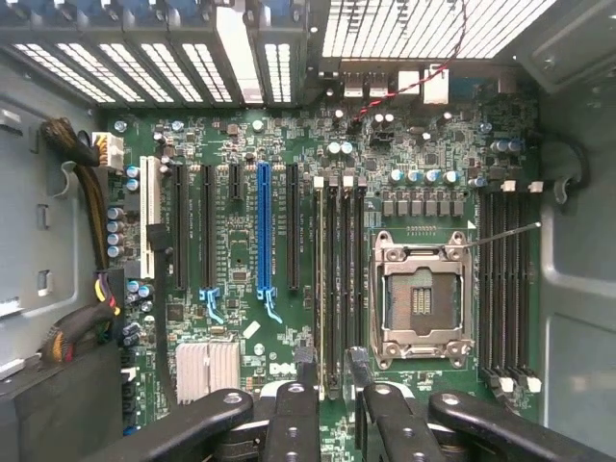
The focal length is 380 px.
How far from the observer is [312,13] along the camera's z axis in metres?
0.194

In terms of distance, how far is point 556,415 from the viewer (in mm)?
273

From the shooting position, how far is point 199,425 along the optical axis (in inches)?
3.38

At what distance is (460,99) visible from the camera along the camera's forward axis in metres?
0.283

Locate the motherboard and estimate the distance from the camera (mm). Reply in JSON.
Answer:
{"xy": [241, 290], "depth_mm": 282}

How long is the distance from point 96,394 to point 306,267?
156 millimetres

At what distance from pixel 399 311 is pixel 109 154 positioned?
233mm

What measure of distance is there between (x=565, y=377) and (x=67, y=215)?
35.5 centimetres

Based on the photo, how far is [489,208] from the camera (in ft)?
0.925

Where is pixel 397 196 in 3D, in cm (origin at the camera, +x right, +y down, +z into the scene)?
(6.8, -2.9, 28.2)

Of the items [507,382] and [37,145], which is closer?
[37,145]

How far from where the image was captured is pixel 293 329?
283mm

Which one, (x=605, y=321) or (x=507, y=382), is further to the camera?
(x=507, y=382)

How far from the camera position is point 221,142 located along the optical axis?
0.918 feet

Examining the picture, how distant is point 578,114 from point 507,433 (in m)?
0.246

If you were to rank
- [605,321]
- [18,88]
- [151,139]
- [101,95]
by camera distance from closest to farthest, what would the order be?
1. [18,88]
2. [605,321]
3. [101,95]
4. [151,139]

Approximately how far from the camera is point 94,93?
0.812 feet

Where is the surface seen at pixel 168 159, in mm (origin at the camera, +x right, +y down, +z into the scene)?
(-98, -54, 269)
